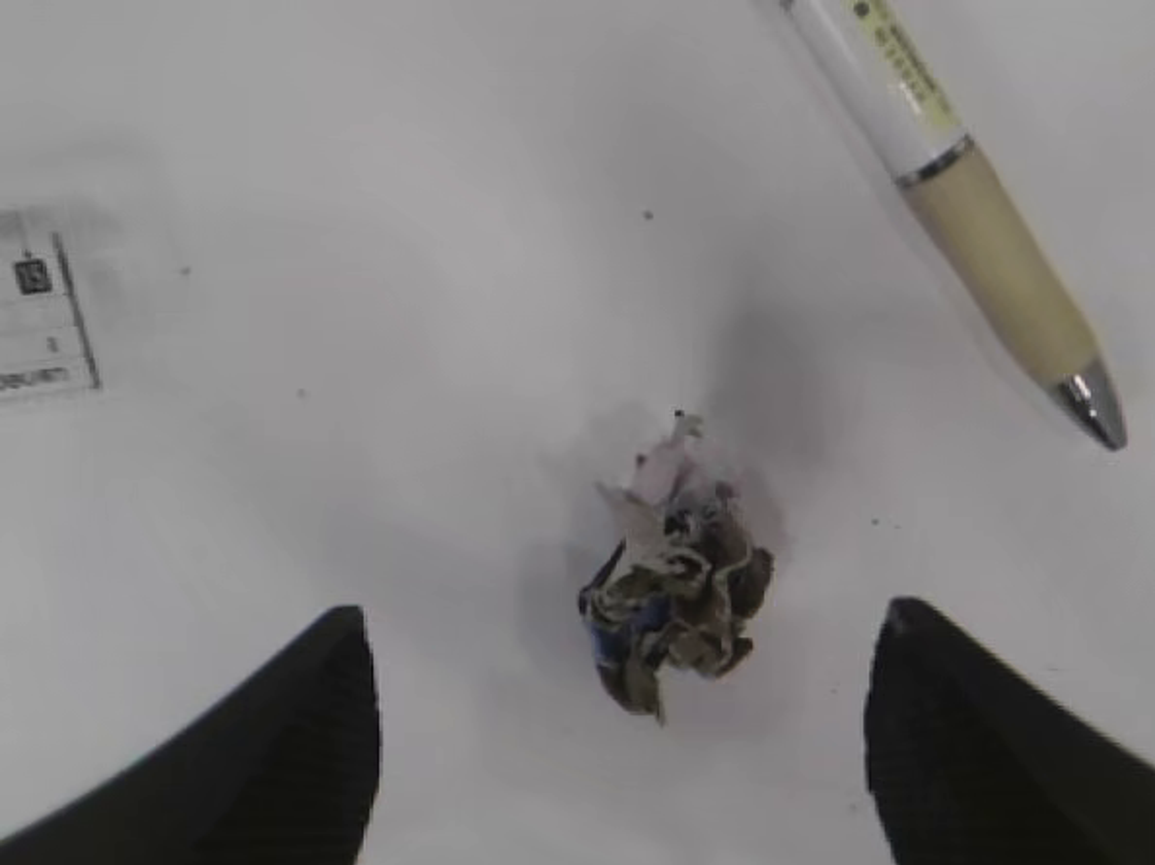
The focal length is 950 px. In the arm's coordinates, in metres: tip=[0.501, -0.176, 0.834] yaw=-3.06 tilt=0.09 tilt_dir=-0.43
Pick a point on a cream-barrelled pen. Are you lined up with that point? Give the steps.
Cream-barrelled pen: pixel (858, 39)
Spot straight below the gripper: (625, 553)
Offset right in the image ≈ 0.031 m
Offset up in the image ≈ 0.070 m
Image right, in the arm's axes = (cos(yaw), sin(yaw)) = (cos(-3.06), sin(-3.06)) = (-0.997, -0.082)
Image up, in the arm's axes = (-sin(yaw), cos(yaw)) = (0.082, -0.997)
Move = offset right · image right + offset up · image up = 0.031 · (-0.997, -0.082) + 0.070 · (0.082, -0.997) = (-0.025, -0.072) m
New position = tip + move = (0.501, -0.176) + (-0.025, -0.072) = (0.476, -0.248) m
Distance to move = √((-0.025)² + (-0.072)²) = 0.076 m
Lined up (within 0.02 m)? 0.076 ≥ 0.02, so no
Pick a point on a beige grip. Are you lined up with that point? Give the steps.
Beige grip: pixel (965, 208)
Spot straight below the gripper: (625, 553)
Offset right in the image ≈ 0.048 m
Offset up in the image ≈ 0.048 m
Image right, in the arm's axes = (cos(yaw), sin(yaw)) = (cos(-3.06), sin(-3.06)) = (-0.997, -0.082)
Image up, in the arm's axes = (-sin(yaw), cos(yaw)) = (0.082, -0.997)
Move = offset right · image right + offset up · image up = 0.048 · (-0.997, -0.082) + 0.048 · (0.082, -0.997) = (-0.044, -0.052) m
New position = tip + move = (0.501, -0.176) + (-0.044, -0.052) = (0.457, -0.228) m
Distance to move = √((-0.044)² + (-0.052)²) = 0.068 m
Lined up (within 0.02 m)? 0.068 ≥ 0.02, so no
